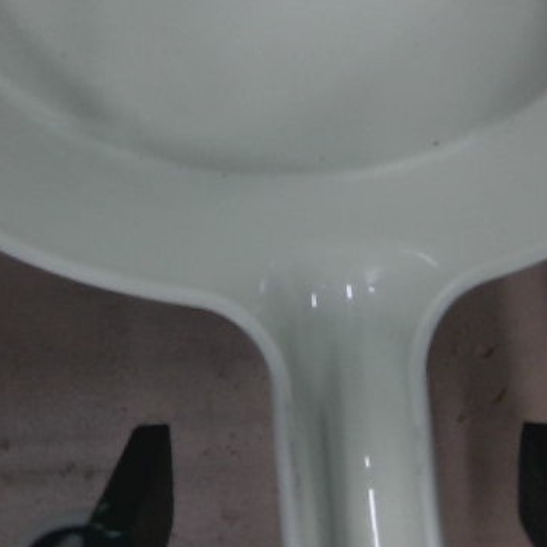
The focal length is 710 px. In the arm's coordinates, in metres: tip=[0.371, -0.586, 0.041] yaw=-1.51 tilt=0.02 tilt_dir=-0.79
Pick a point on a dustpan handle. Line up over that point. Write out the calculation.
Dustpan handle: pixel (358, 442)
Going straight down, the gripper lands at: (344, 453)
Gap right in the image ≈ 0.000 m
Gap up in the image ≈ 0.017 m
Image right, in the arm's axes = (cos(yaw), sin(yaw)) = (cos(-1.51), sin(-1.51)) = (0.061, -0.998)
Image up, in the arm's axes = (-sin(yaw), cos(yaw)) = (0.998, 0.061)
Move = gap right · image right + gap up · image up = 0.000 · (0.061, -0.998) + 0.017 · (0.998, 0.061) = (0.017, 0.001) m
Target = tip + move = (0.371, -0.586) + (0.017, 0.001) = (0.388, -0.585) m
Distance to move = √(0.017² + 0.001²) = 0.017 m
Already lined up (within 0.02 m)? 0.017 < 0.02, so yes
